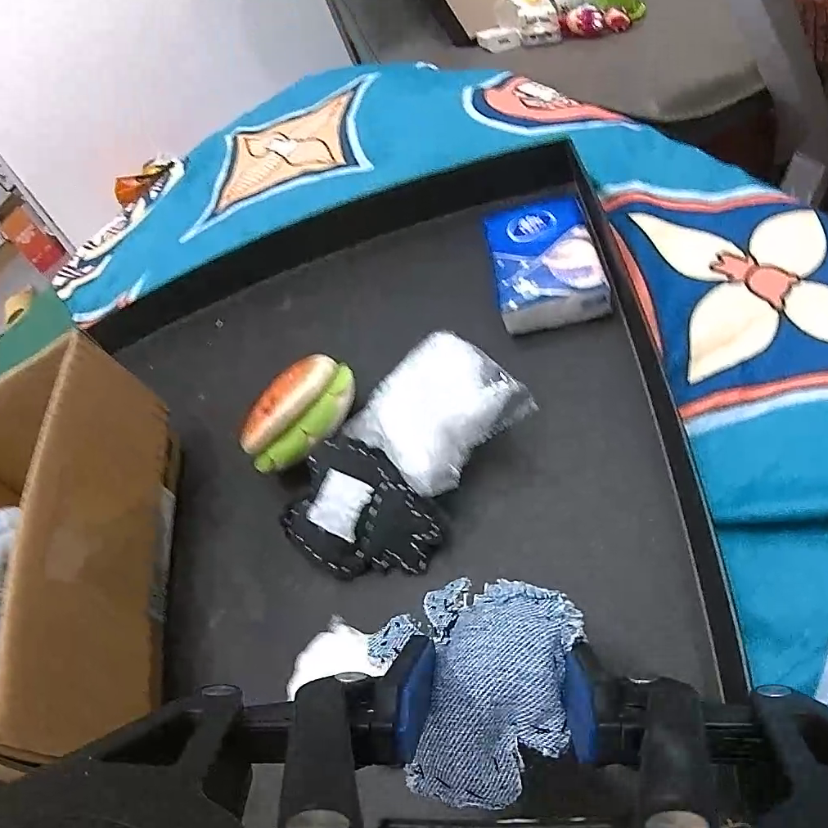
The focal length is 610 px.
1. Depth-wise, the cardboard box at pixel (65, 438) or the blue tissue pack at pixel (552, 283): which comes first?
the cardboard box
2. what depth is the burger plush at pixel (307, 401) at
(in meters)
approx. 0.254 m
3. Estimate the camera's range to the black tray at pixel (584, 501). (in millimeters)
approx. 245 mm
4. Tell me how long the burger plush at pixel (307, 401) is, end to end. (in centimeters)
approx. 6.0 cm
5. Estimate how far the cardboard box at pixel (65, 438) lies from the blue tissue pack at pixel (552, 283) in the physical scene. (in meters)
approx. 0.231 m
